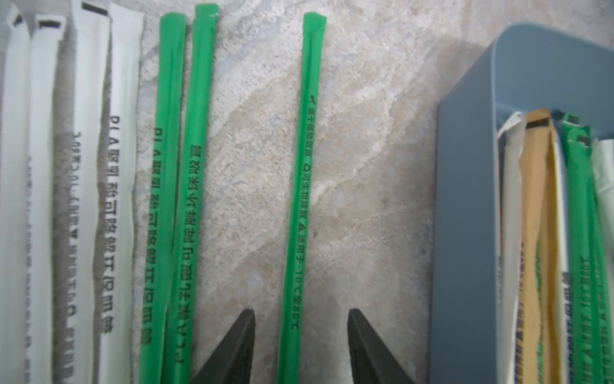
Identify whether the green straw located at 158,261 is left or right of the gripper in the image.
left
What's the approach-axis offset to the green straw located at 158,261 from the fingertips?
0.012 m
